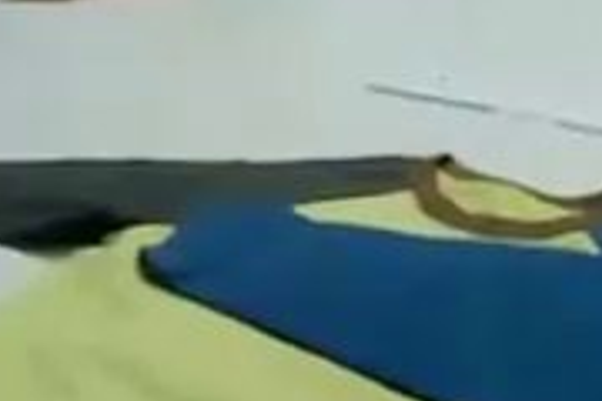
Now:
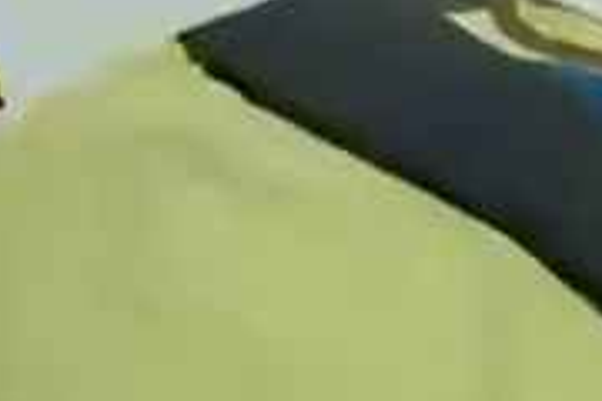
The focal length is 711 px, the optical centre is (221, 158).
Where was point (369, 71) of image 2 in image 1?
[303, 266]
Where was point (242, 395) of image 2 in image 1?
out of view
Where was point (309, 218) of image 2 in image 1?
out of view
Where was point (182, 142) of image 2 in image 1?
[124, 353]
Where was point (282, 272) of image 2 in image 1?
out of view
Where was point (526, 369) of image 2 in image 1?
out of view
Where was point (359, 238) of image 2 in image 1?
out of view
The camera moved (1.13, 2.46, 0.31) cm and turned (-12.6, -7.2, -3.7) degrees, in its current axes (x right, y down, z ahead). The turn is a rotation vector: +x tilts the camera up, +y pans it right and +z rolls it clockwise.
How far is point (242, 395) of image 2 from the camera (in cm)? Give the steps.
Match in image 1: out of view, so can't triangulate
Depth by eye ≈ 21.8 cm
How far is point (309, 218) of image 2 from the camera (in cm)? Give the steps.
Match in image 1: out of view, so can't triangulate
Depth by eye ≈ 28.1 cm
